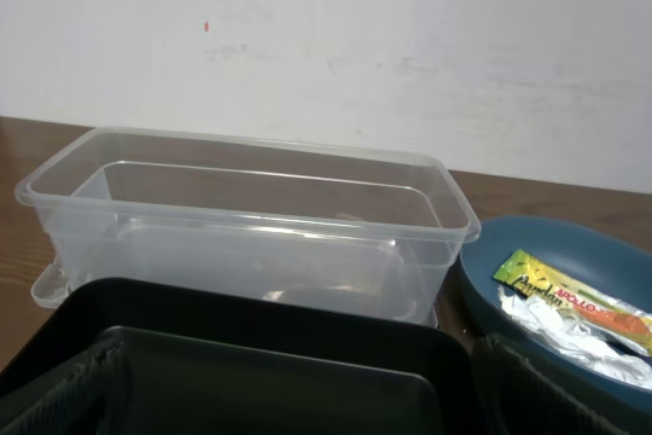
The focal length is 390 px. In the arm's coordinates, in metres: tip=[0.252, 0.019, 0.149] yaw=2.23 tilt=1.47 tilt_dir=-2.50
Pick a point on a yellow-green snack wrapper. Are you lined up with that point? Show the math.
Yellow-green snack wrapper: pixel (644, 331)
Going straight down, the gripper lands: below the picture
Error right in the picture ~ 0.293 m
Error up in the picture ~ 0.153 m
Picture right, in the arm's axes = (cos(yaw), sin(yaw)) = (cos(2.23), sin(2.23)) = (-0.612, 0.790)
Picture up, in the arm's axes = (-sin(yaw), cos(yaw)) = (-0.790, -0.612)
Move = error right * picture right + error up * picture up = 0.293 * (-0.612, 0.790) + 0.153 * (-0.790, -0.612) = (-0.300, 0.138) m
Goal = tip + move = (0.252, 0.019) + (-0.300, 0.138) = (-0.048, 0.157) m
Length of the move = sqrt((-0.300)**2 + 0.138**2) = 0.330 m
Lined up (within 0.02 m)? 0.330 >= 0.02, so no
